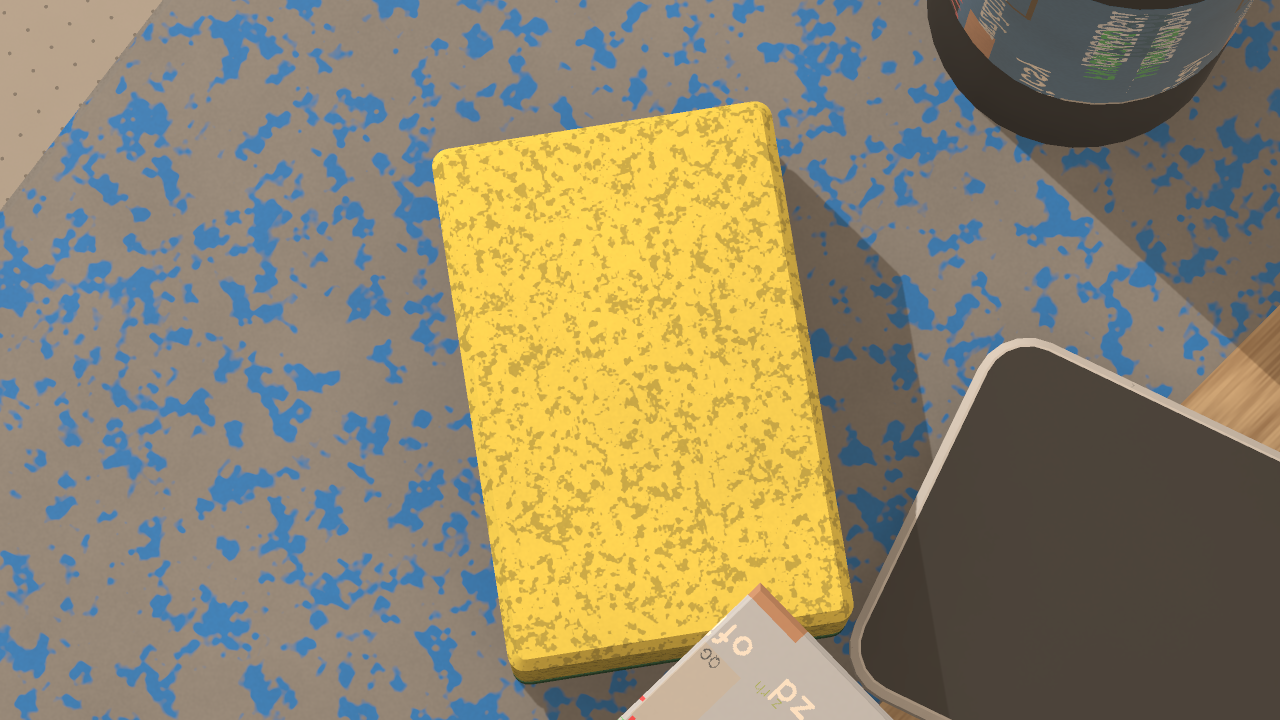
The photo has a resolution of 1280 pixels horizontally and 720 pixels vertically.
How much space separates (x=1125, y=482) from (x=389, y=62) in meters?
0.167

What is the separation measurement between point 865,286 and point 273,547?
127mm

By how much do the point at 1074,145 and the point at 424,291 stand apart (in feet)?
0.430

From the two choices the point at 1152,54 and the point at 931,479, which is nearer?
the point at 1152,54

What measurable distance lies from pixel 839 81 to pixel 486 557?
4.62 inches

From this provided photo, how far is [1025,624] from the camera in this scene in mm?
829

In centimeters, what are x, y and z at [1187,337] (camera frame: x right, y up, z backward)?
(10.7, 0.4, -84.6)

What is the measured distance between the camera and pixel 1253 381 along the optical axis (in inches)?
33.25

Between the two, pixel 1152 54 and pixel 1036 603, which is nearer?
pixel 1152 54

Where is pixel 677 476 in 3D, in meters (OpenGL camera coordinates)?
(0.007, -0.022, -0.808)

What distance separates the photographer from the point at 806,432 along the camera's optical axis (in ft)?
2.655

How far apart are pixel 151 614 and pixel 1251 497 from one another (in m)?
0.214

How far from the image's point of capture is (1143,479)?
2.734 ft

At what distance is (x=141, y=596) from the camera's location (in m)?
0.838

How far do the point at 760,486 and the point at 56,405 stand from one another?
0.466 feet

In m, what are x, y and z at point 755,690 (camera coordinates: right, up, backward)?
(0.015, -0.044, -0.569)

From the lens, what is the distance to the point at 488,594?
2.750 ft

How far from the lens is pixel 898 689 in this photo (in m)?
0.827

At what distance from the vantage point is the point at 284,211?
85.0cm

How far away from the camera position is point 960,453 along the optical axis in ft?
2.736
